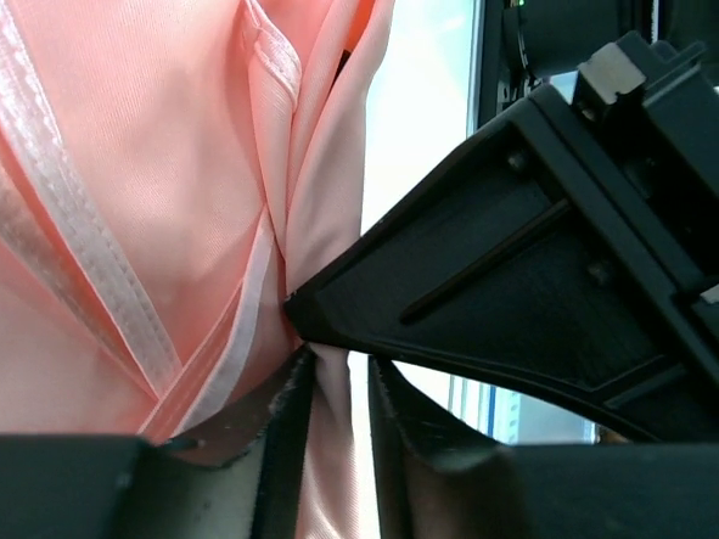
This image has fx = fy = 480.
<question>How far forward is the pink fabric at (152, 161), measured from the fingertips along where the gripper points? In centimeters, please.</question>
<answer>1.0 centimeters ahead.</answer>
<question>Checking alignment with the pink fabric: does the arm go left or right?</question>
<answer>Left, judging by the image.</answer>
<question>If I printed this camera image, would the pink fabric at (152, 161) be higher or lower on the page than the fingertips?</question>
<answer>The pink fabric at (152, 161) is higher in the camera image.</answer>
